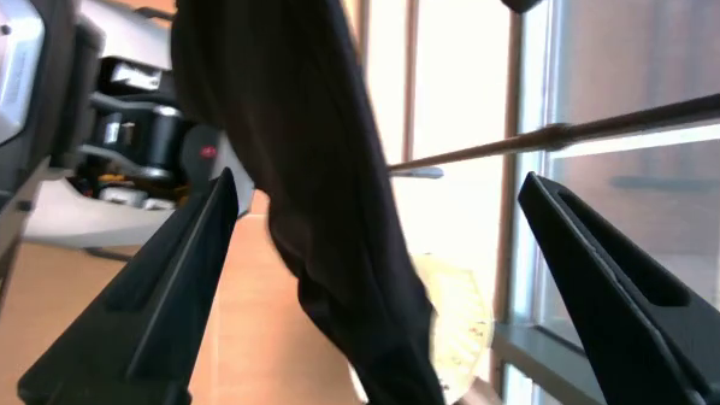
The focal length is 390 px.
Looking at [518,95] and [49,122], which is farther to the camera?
[518,95]

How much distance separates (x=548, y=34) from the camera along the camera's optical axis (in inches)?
50.12

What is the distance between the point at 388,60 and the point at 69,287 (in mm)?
1182

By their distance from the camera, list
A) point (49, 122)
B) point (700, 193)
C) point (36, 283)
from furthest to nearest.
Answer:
point (36, 283), point (700, 193), point (49, 122)

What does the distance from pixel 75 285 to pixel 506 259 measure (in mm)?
1359

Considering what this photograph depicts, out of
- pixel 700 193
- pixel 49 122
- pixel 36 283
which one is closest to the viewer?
pixel 49 122

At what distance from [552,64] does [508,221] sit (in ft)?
1.747

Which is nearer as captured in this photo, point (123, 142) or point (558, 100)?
point (123, 142)

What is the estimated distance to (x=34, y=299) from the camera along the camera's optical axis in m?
1.078

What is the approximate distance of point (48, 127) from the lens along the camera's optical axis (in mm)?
361

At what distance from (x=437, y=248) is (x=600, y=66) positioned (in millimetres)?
725

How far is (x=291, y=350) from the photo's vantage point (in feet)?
4.133

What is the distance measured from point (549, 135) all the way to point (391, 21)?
0.934 meters

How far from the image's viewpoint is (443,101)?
129.1 centimetres

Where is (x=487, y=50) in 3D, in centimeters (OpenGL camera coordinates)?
(42.3, 50.8, -130.5)

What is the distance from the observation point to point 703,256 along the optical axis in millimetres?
804

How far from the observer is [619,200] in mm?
1063

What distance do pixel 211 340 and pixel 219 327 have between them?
47mm

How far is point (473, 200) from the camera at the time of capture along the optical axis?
1325mm

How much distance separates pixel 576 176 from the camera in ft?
4.010

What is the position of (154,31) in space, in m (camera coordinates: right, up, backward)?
(-0.473, 0.393, -0.880)

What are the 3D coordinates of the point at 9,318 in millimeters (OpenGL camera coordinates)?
(-982, -325, -1050)
